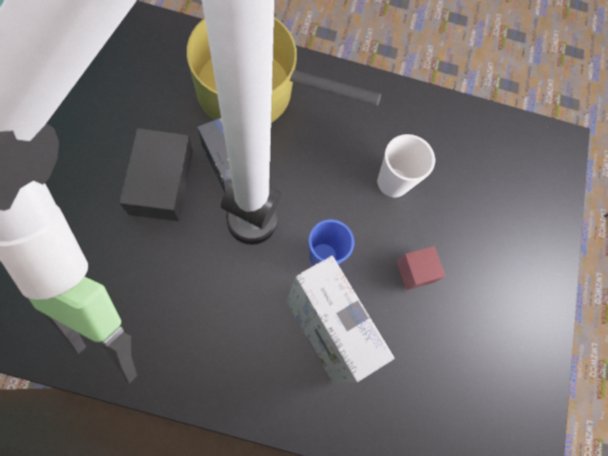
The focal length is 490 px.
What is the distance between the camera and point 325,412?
0.831 m

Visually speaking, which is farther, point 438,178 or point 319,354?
point 438,178

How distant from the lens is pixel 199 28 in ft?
2.999

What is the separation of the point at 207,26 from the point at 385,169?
1.808 feet

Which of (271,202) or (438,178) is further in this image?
(438,178)

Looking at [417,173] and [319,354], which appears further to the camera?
[417,173]

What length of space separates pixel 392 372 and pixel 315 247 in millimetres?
262

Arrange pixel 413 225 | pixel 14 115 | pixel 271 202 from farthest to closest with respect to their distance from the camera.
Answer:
pixel 413 225
pixel 271 202
pixel 14 115

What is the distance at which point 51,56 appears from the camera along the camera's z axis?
28.7 centimetres

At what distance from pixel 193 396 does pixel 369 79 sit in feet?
2.353

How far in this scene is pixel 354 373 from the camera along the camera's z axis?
0.641 metres

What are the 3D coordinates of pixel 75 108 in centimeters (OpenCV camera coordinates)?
(-44.7, -23.3, 95.8)

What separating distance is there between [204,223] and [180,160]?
0.408 feet

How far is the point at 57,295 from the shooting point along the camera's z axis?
0.411 metres

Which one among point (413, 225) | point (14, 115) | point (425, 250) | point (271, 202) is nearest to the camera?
point (14, 115)

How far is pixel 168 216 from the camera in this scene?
88.3cm

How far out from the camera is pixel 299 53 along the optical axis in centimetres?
104.6

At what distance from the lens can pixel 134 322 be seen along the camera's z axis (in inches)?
33.30

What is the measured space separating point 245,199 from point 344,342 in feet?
0.832

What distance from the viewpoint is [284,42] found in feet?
3.133

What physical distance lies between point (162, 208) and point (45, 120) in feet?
1.711

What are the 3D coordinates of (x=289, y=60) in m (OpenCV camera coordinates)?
(-0.029, -0.333, 0.972)

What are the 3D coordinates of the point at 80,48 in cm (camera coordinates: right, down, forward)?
(-13.3, -10.6, 29.0)
